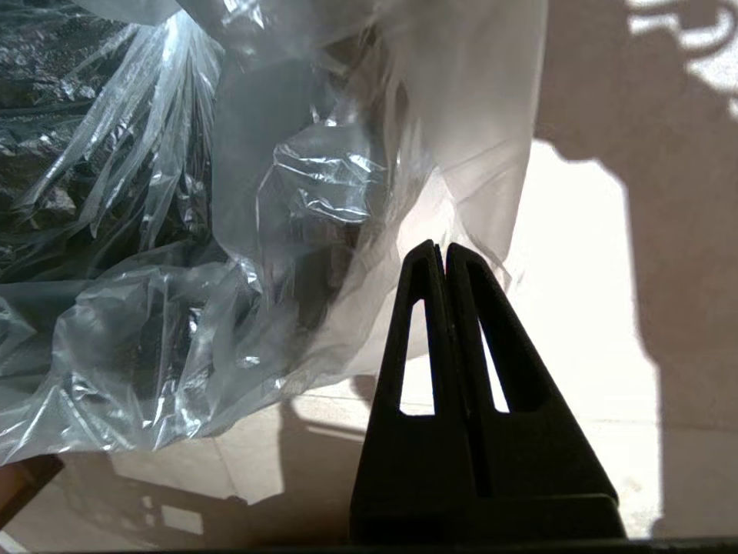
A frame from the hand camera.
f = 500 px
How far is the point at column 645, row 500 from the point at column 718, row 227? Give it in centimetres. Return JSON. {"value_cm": 29}
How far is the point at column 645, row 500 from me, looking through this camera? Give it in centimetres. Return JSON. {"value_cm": 47}
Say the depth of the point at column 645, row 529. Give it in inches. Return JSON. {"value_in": 19}
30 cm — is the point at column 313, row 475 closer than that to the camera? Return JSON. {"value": false}
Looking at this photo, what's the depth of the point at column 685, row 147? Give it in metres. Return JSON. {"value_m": 0.31}
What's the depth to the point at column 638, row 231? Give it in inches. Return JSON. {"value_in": 14}
